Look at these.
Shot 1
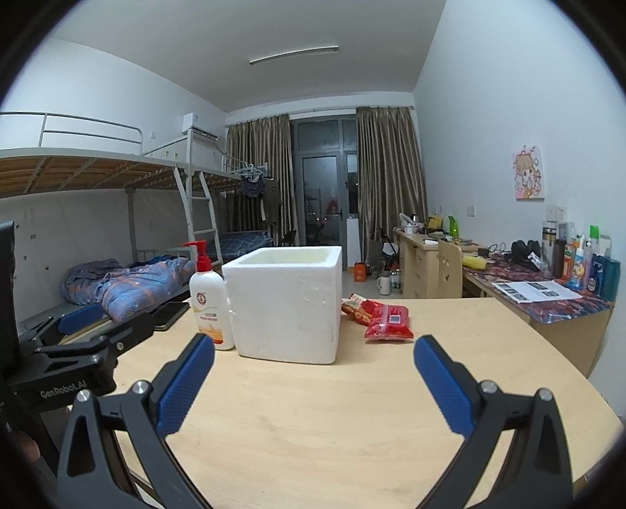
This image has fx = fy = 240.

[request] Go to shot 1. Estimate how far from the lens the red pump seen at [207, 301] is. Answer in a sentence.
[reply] I'd estimate 1.2 feet.
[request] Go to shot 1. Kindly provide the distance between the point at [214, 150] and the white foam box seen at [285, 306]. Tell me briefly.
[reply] Looks like 13.7 feet.
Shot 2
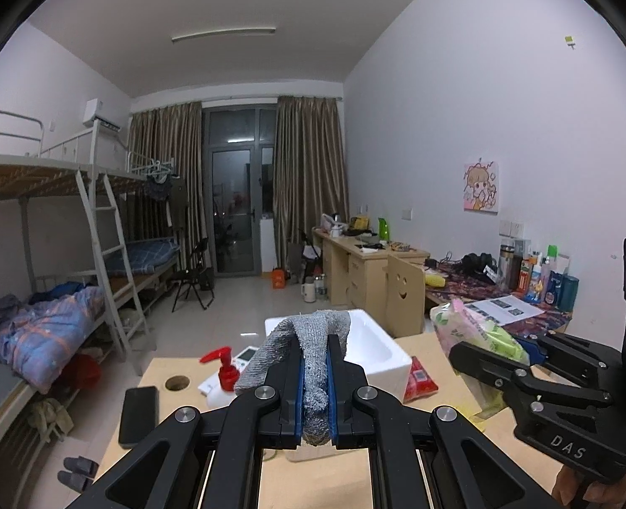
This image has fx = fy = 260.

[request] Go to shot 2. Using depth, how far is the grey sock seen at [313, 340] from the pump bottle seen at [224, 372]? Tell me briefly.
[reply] Approximately 0.7 feet.
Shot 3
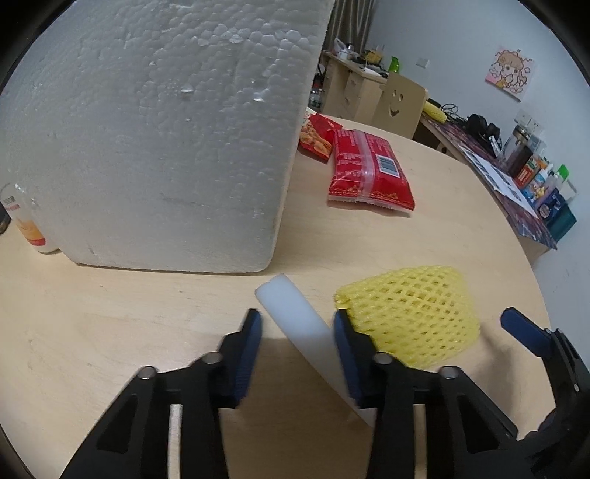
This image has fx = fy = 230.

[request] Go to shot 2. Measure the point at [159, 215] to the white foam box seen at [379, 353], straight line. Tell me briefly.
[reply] Around 12.5 feet, point to point.
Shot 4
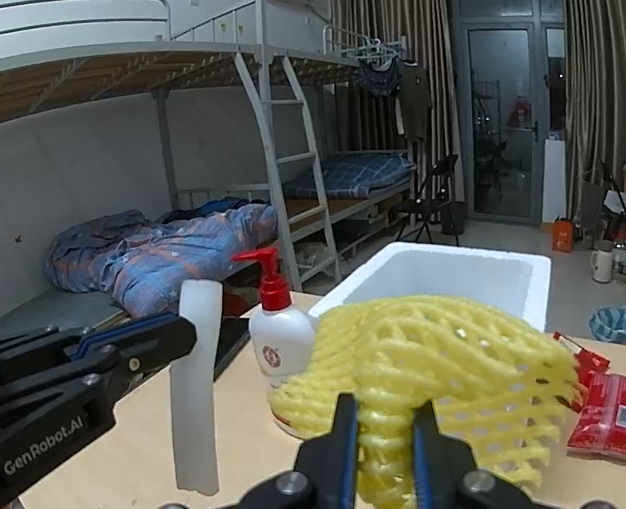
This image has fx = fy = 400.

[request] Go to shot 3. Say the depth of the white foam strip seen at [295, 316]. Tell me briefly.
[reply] Roughly 0.4 feet from the viewpoint.
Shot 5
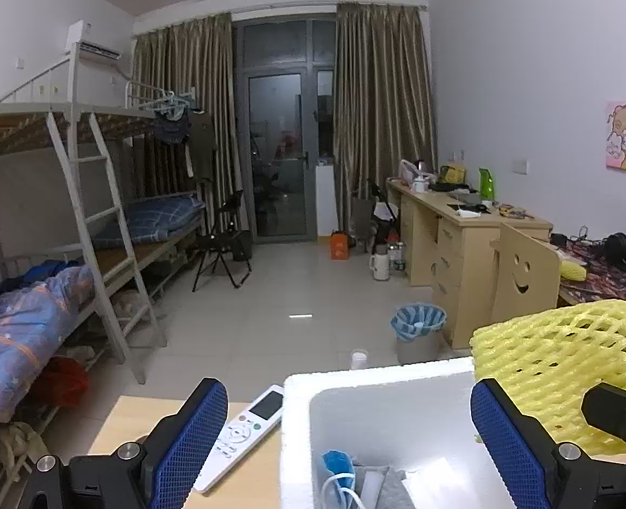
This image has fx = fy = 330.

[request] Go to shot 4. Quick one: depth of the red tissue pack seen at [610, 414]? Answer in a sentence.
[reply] It's about 0.9 feet away.
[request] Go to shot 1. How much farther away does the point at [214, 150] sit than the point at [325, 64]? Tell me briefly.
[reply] Roughly 3.8 feet.
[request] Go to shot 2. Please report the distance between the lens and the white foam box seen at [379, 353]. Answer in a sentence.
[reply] The white foam box seen at [379, 353] sits about 1.1 feet away.
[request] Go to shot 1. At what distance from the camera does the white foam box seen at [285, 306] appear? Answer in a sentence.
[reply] That's 1.1 feet.
